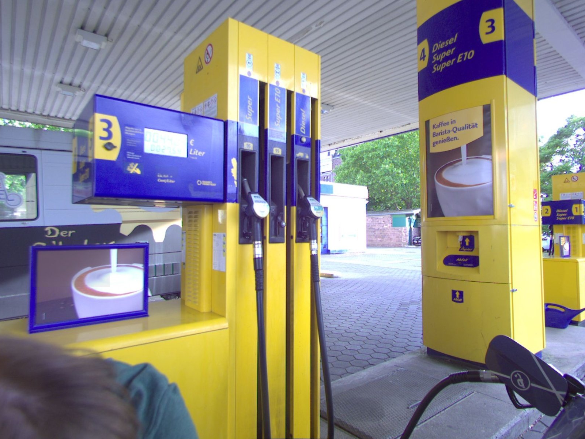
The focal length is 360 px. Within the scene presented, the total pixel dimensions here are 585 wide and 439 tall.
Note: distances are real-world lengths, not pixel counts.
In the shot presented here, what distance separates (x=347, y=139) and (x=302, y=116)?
39.6 feet

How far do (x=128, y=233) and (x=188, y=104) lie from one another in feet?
13.6

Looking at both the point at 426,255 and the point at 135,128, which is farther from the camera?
the point at 426,255

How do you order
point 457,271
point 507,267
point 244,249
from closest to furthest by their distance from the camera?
point 457,271 < point 507,267 < point 244,249

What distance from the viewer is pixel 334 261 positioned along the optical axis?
59.6 feet

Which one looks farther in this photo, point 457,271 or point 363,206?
point 363,206

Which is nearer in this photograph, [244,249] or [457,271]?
[457,271]

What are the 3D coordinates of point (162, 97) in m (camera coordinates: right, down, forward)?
(-0.46, -0.42, 1.29)

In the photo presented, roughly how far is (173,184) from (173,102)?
281 mm

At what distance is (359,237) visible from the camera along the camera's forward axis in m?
25.2

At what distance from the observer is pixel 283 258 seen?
409 inches

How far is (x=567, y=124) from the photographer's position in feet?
74.5

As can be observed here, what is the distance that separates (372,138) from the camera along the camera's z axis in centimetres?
1286

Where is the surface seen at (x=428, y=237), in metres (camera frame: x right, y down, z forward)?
(1.42, 0.18, 3.76)

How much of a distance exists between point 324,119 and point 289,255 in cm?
887

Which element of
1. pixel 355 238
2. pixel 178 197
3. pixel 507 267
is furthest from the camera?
pixel 355 238

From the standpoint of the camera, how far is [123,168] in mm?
1357

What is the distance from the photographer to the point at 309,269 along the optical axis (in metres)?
11.0

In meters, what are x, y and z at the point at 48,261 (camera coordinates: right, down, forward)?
(-2.97, 0.49, 4.45)

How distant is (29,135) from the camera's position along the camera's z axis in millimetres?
4463

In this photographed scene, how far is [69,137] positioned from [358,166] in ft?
122

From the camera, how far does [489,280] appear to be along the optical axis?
11.0m

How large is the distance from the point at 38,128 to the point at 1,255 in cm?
156
